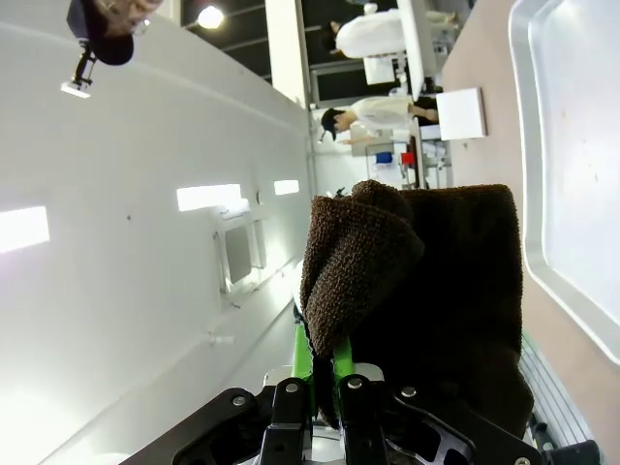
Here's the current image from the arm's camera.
How far into the scene is the dark cloth at column 426, row 281, counting from the camera? Answer in a sentence. Answer: The camera depth at the dark cloth at column 426, row 281 is 0.14 m.
How far off is the surface at column 277, row 164 from whoever took this picture? Answer in a sentence. Answer: In this image, the depth of the surface at column 277, row 164 is roughly 4.76 m.
State how much farther from the camera the surface at column 246, row 257 is than the surface at column 500, row 390. Answer in a sentence. Answer: The offset in depth of the surface at column 246, row 257 relative to the surface at column 500, row 390 is 3.48 m.
Which sits further from the lens, the surface at column 177, row 203 or the surface at column 270, row 280? Answer in a sentence. Answer: Depth comparison of the surface at column 270, row 280 and the surface at column 177, row 203: the farther is the surface at column 270, row 280.
depth from camera for the surface at column 548, row 26
Answer in a sentence. Answer: The surface at column 548, row 26 sits 0.29 m from the camera.
Tell me the distance from the camera to the surface at column 468, row 134. Answer in a sentence. Answer: Relative to the camera, the surface at column 468, row 134 sits at a depth of 0.69 m.
How far off is the dark cloth at column 426, row 281 from the surface at column 468, row 134? Answer in a sentence. Answer: Between the surface at column 468, row 134 and the dark cloth at column 426, row 281, the distance is 0.67 m.
The surface at column 548, row 26 and the surface at column 246, row 257: distance? Answer in a sentence. Answer: The direct distance between the surface at column 548, row 26 and the surface at column 246, row 257 works out to 3.48 m.
